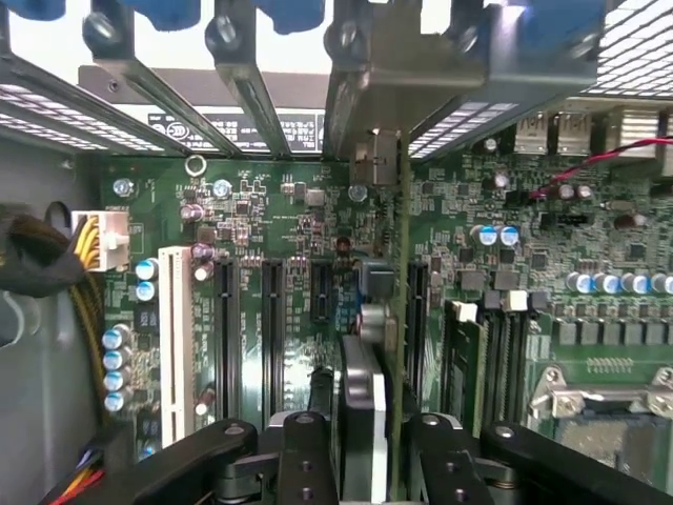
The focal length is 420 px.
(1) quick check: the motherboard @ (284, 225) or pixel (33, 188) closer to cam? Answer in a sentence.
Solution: Pixel (33, 188) is nearer.
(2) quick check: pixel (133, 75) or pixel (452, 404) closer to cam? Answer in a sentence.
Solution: Pixel (133, 75) is nearer.
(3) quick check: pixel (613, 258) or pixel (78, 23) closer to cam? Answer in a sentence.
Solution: Pixel (78, 23) is nearer.
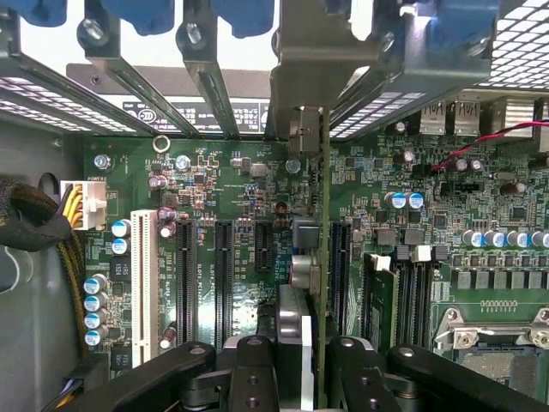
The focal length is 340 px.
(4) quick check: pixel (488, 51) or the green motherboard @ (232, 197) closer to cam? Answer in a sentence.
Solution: Pixel (488, 51) is nearer.
